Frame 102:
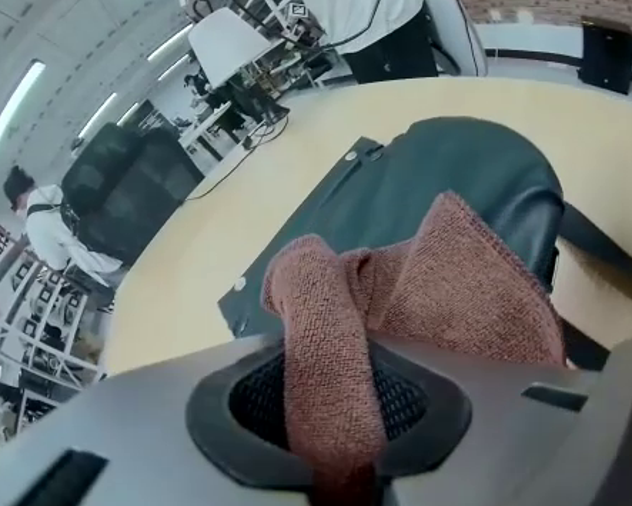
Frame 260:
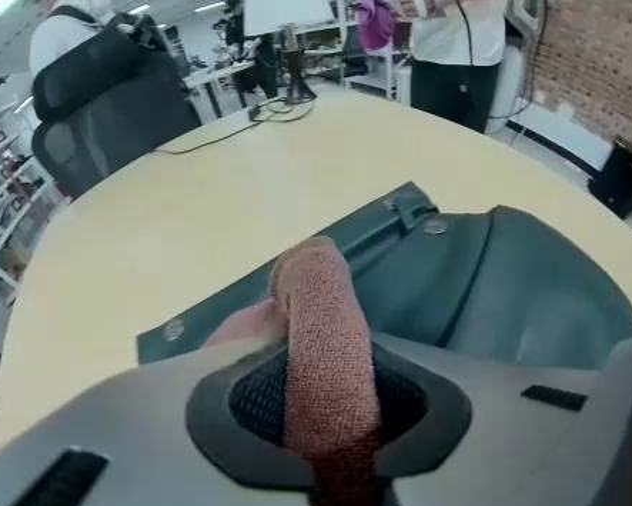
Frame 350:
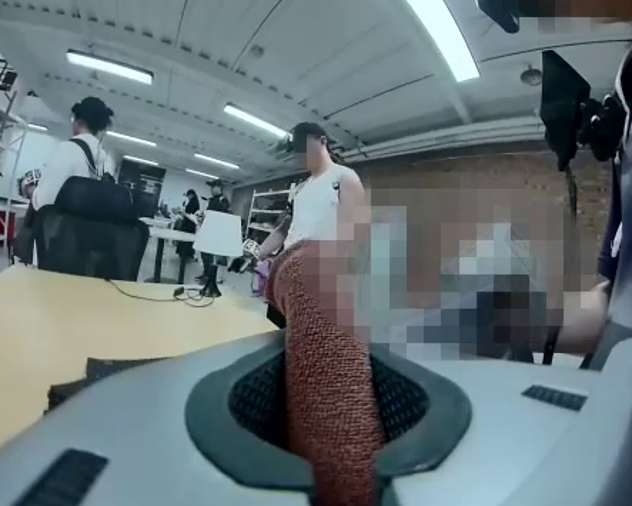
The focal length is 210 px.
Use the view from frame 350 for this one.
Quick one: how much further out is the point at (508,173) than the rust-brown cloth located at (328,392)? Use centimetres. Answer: 179.8 cm.
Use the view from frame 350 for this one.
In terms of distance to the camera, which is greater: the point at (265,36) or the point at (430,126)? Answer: The point at (430,126).
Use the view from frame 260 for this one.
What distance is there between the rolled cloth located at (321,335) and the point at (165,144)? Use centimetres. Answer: 69.5 cm.
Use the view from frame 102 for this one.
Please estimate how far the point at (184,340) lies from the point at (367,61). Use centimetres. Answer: 85.9 cm.
